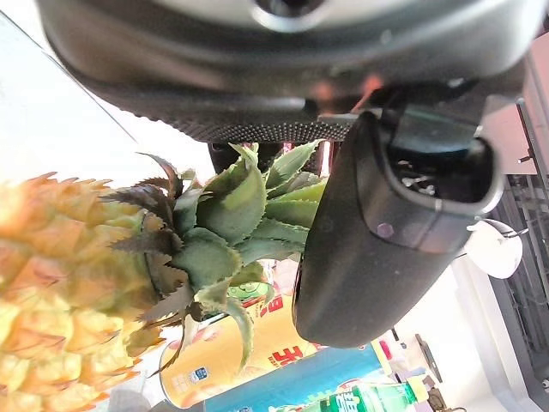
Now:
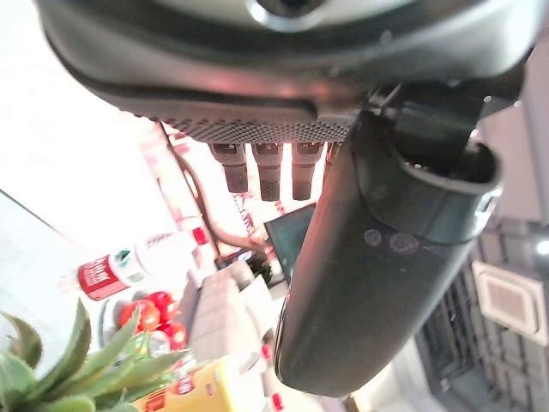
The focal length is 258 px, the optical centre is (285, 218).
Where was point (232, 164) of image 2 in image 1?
moved
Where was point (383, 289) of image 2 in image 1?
on the gripper
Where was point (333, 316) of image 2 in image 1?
on the gripper
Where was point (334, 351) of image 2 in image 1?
on the gripper
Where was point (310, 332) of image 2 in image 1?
on the gripper
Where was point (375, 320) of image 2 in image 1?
on the gripper
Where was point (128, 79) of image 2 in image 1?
on the gripper
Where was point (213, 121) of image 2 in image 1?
on the gripper
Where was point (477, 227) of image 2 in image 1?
on the gripper
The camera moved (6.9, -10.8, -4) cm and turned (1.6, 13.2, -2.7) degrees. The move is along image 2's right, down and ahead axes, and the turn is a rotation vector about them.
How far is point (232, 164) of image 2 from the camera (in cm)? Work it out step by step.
In image 1: it moved, so can't triangulate
Estimated depth: about 13.6 cm
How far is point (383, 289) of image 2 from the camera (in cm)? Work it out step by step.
In image 1: it moves with the camera, so can't triangulate
Estimated depth: about 6.8 cm
